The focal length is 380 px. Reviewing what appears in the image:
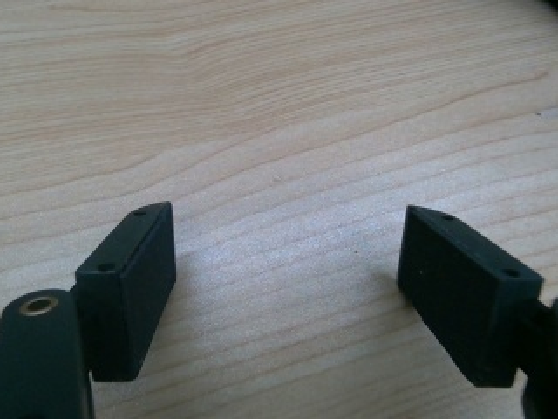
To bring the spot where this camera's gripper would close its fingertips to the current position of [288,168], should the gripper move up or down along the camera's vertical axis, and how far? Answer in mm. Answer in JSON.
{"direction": "up", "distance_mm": 21}

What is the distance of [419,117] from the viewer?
0.144 m

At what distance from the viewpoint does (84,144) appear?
12.7 centimetres

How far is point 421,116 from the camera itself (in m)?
0.145

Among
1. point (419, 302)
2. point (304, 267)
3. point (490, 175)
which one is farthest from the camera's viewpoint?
point (490, 175)

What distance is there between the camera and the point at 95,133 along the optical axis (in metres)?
0.130

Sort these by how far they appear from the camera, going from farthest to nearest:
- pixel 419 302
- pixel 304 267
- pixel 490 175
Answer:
pixel 490 175 → pixel 304 267 → pixel 419 302

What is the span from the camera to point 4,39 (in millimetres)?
150

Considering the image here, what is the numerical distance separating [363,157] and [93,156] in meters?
0.093

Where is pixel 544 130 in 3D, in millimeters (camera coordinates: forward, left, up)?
(146, -97, 29)

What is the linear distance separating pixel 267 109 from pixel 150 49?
58mm

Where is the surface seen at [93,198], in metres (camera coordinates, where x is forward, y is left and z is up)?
(0.117, 0.060, 0.004)

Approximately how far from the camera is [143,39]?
156mm

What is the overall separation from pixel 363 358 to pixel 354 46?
124 mm

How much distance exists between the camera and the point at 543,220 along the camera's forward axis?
4.97 inches

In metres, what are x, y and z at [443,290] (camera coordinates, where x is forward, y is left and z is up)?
(0.078, -0.033, -0.016)

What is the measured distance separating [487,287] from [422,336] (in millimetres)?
46

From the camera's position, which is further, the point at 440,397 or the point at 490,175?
the point at 490,175

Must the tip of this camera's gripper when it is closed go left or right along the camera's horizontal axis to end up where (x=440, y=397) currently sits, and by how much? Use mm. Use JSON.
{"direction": "right", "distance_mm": 39}

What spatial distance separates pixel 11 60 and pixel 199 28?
0.255 feet

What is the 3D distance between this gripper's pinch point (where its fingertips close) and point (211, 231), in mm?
22

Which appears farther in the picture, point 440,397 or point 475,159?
point 475,159

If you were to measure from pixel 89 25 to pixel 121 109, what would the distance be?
5.3cm

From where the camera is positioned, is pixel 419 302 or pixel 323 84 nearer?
pixel 419 302

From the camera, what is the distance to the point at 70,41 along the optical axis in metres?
0.152

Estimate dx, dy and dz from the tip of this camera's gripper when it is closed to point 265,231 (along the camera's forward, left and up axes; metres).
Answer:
(0.003, 0.005, 0.001)

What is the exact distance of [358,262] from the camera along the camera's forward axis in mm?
114
